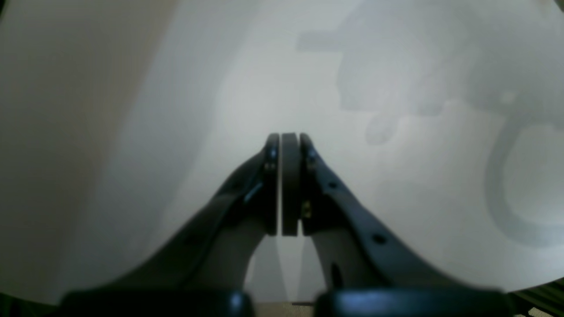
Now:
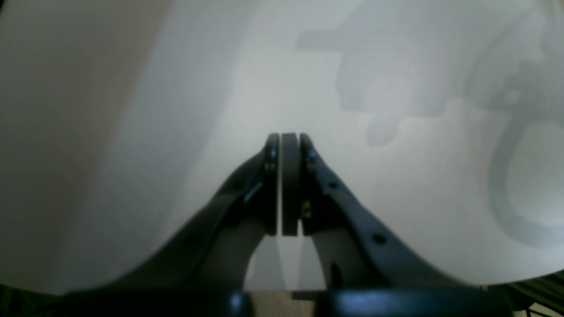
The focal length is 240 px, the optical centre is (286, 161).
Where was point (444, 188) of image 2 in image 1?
[442, 199]
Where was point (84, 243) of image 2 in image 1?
[84, 253]
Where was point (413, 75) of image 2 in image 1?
[410, 86]
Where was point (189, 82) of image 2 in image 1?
[189, 93]
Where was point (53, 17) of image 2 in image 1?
[55, 28]
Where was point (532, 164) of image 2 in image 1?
[529, 175]
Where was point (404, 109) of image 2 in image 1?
[402, 120]
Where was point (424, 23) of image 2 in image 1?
[421, 36]
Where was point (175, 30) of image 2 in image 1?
[175, 41]
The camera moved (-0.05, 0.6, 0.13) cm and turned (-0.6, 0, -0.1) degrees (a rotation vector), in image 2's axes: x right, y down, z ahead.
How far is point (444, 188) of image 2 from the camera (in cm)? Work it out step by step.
Match in image 1: (442, 199)
Lens distortion: small
With the camera's turn undone = (442, 199) rotated by (0.6, 0, 0.1) degrees = (442, 197)
Shift in y = 197 - 188 = 9 px, too small to triangulate
Depth by eye ≈ 16.2 cm
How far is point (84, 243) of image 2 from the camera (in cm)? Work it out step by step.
Match in image 1: (84, 253)
Lens distortion: small
With the camera's turn undone = (84, 253) rotated by (0.6, 0, 0.1) degrees = (85, 250)
Shift in y = 250 - 243 = 7 px, too small to triangulate
Depth by eye ≈ 20.0 cm
